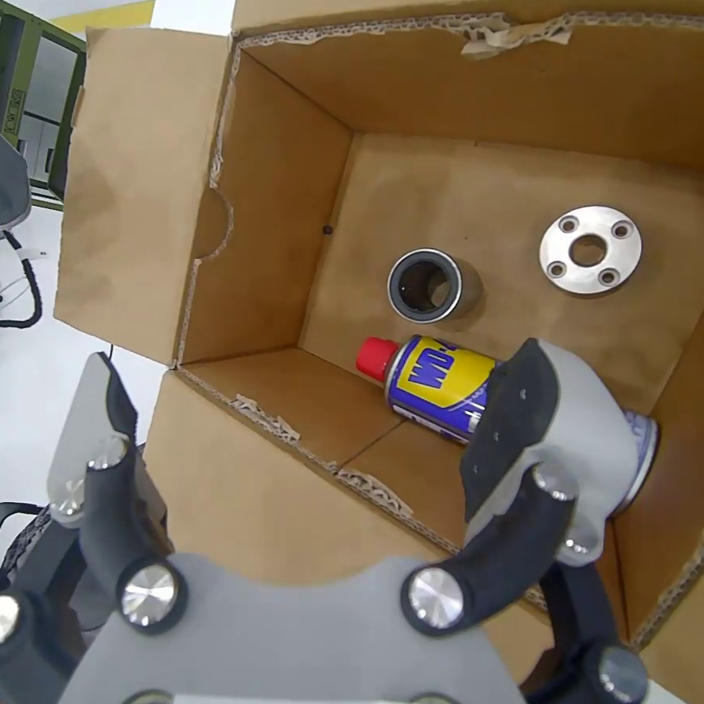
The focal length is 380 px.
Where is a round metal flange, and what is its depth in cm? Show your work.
Pixel: (588, 249)
Edge pixels: (590, 206), (590, 294)
Apparent size = 294 - 206 = 88 px
Real size ≈ 5.7 cm
Depth = focal length * real size / apparent size = 380 * 5.7 / 88 = 24.6 cm
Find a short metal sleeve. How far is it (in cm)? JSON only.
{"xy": [431, 286], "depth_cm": 29.3}
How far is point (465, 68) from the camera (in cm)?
19.3
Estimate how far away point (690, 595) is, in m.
0.124
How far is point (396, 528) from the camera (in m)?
0.185
